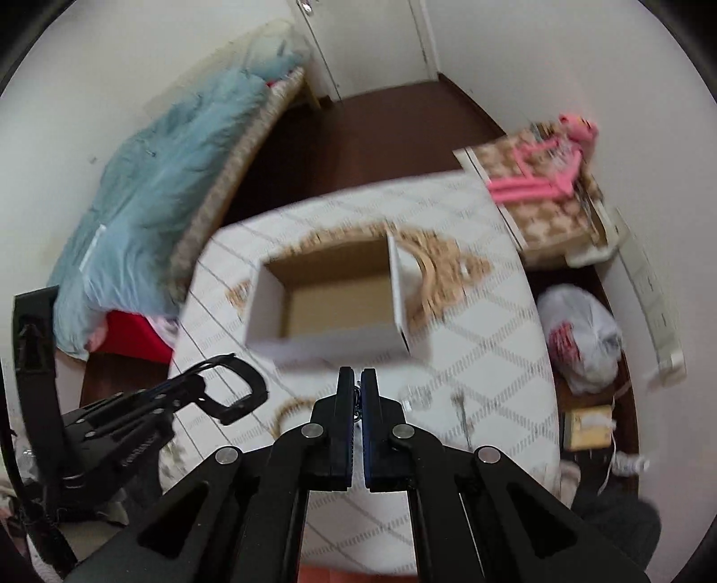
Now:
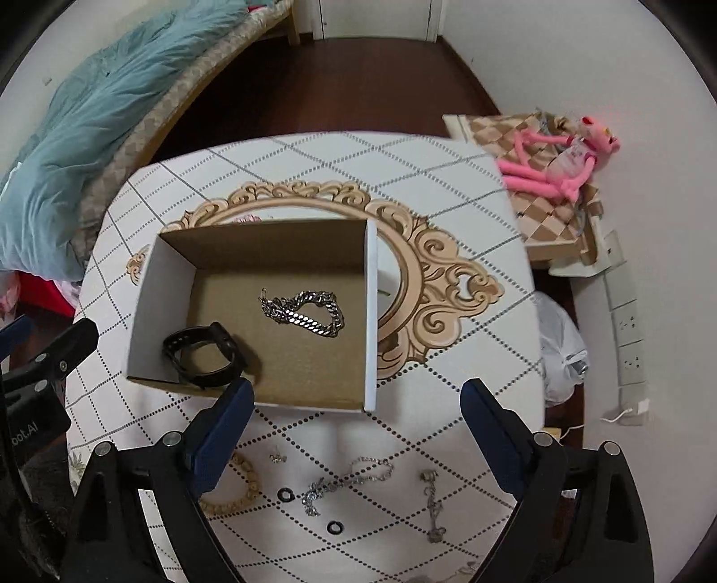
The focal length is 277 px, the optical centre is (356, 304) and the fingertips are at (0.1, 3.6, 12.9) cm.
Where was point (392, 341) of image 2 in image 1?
[419, 312]
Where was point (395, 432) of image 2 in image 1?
[429, 366]
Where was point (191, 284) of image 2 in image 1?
[282, 297]
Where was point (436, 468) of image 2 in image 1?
[463, 391]
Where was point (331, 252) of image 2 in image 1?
[371, 260]
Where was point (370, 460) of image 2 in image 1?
[414, 388]
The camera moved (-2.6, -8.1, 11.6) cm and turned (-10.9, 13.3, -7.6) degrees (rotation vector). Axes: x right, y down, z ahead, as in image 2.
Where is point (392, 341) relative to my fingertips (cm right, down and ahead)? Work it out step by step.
Same point in image 1: (419, 312)
Lens distortion: small
With the camera's turn undone = (419, 312) rotated by (10.9, -13.3, 7.6) degrees = (356, 263)
Parallax in y = 263 - 341 = -78 px
Pixels from centre = 263 - 304 = -41 px
Depth = (focal length * move down - pixels from centre * move ahead) / parallax = (277 * (-8.1) - (-41) * 11.6) / (-78) = (-2243.7 - (-475.6)) / (-78) = -1768.1 / (-78) = 22.7 cm
Right of the camera = (x - centre x) * depth / focal length = (392 - 356) * 22.7 / 277 = 3.0 cm
Down from the camera = (y - centre y) * depth / focal length = (341 - 304) * 22.7 / 277 = 3.0 cm
From the fingertips = (right, down, depth) - fingertips = (3.0, 3.0, 22.7) - (0.1, 3.6, 12.9) = (2.9, -0.6, 9.8) cm
Between the fingers? no
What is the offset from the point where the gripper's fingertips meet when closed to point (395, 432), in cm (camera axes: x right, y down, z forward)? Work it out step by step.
Same point in image 1: (429, 366)
Lens distortion: small
With the camera's turn undone = (429, 366) rotated by (10.9, -13.3, 7.6) degrees = (357, 316)
Parallax in y = 316 - 432 = -116 px
Pixels from centre = 316 - 304 = 12 px
Depth = (focal length * move down - pixels from centre * move ahead) / parallax = (277 * (-8.1) - 12 * 11.6) / (-116) = (-2243.7 - 139.2) / (-116) = -2382.9 / (-116) = 20.5 cm
Right of the camera: about 3.1 cm
Down from the camera: about 10.3 cm
From the fingertips = (right, down, depth) - fingertips = (3.1, 10.3, 20.5) - (0.1, 3.6, 12.9) = (3.0, 6.7, 7.6) cm
Between the fingers? no
